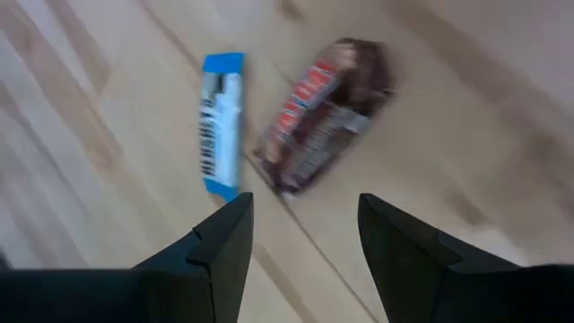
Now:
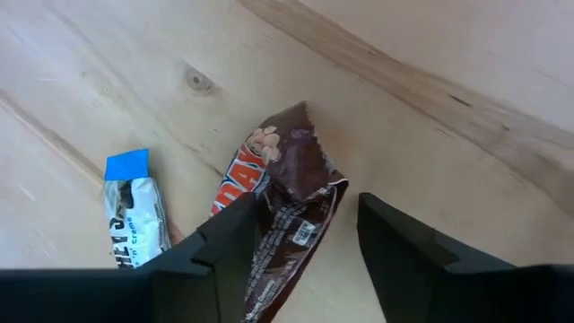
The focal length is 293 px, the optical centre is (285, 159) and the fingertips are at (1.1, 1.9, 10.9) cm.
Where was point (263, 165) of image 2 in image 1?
[336, 72]
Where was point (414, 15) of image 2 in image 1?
out of view
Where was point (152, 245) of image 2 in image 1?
[231, 124]
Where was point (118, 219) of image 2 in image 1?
[210, 100]
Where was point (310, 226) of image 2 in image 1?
[362, 118]
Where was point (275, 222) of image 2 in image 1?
[334, 112]
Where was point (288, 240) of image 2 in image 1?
[343, 126]
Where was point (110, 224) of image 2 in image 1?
[202, 103]
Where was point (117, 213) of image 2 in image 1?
[210, 95]
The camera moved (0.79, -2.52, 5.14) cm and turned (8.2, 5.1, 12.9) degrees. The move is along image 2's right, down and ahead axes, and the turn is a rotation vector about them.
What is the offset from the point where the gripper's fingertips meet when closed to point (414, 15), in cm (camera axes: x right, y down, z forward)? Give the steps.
Same point in image 1: out of view, so can't triangulate
Estimated depth ≈ 9.7 cm
Right of the camera = (x - centre x) · depth / focal length = (414 - 285) · 9.7 / 293 = 4.3 cm
Down from the camera = (y - centre y) · depth / focal length = (15 - 159) · 9.7 / 293 = -4.8 cm
From the fingertips = (right, down, depth) - fingertips = (4.3, -4.8, 9.7) - (1.1, 1.9, 10.9) = (3.2, -6.7, -1.2) cm
Between the fingers? no
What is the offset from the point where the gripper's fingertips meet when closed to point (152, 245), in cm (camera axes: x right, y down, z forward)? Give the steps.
Same point in image 1: (231, 124)
Lens distortion: small
With the camera's turn undone = (231, 124) rotated by (-8.2, -5.1, -12.9) degrees = (202, 182)
Disparity in y = 182 - 245 = -63 px
Pixels from centre = 182 - 159 = 23 px
Depth = (focal length · move down - pixels from centre · move ahead) / disparity = (293 · (-2.52) - 23 · 5.14) / (-63) = (-738.36 - 118.22) / (-63) = -856.58 / (-63) = 13.6 cm
Right of the camera = (x - centre x) · depth / focal length = (152 - 285) · 13.6 / 293 = -6.2 cm
Down from the camera = (y - centre y) · depth / focal length = (245 - 159) · 13.6 / 293 = 4.0 cm
From the fingertips = (right, down, depth) - fingertips = (-6.2, 4.0, 13.6) - (1.1, 1.9, 10.9) = (-7.3, 2.1, 2.7) cm
Between the fingers? no
